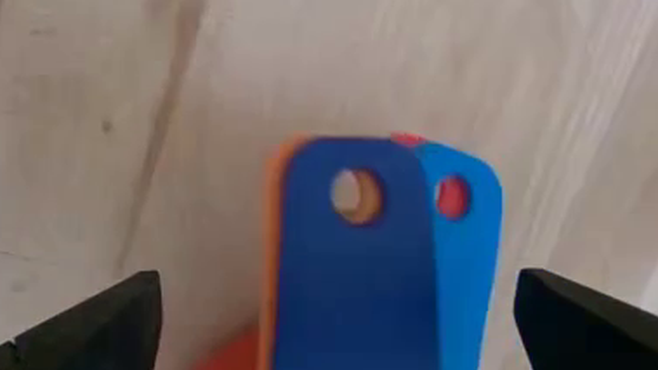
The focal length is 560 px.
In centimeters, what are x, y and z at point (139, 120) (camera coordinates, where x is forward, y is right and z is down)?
(15.0, -5.2, -1.7)

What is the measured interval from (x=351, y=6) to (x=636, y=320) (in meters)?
0.110

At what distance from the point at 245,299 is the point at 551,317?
99mm

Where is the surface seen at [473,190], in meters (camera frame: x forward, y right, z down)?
(0.129, 0.032, 0.001)

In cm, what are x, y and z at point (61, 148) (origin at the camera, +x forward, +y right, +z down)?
(14.5, -7.2, -1.0)

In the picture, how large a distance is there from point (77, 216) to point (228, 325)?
5.6 centimetres

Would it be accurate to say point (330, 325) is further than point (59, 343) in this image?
Yes

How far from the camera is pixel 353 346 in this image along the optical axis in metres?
0.100

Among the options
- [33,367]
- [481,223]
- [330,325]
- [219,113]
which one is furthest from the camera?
[219,113]

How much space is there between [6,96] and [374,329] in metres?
0.109

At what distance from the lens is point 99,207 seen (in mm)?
152

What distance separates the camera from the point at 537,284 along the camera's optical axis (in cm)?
10.2

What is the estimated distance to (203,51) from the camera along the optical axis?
0.151 m

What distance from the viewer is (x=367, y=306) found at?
101 millimetres

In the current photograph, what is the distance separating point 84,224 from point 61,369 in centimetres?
9.4

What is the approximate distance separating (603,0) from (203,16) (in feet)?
0.414

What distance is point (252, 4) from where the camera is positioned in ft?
0.498

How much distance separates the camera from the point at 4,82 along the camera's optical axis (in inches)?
5.38

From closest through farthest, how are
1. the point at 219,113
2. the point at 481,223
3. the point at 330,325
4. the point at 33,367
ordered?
the point at 33,367
the point at 330,325
the point at 481,223
the point at 219,113

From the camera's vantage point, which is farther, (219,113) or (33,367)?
(219,113)

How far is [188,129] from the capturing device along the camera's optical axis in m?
0.154

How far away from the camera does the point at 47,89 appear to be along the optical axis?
0.140 m

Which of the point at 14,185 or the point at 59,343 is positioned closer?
the point at 59,343
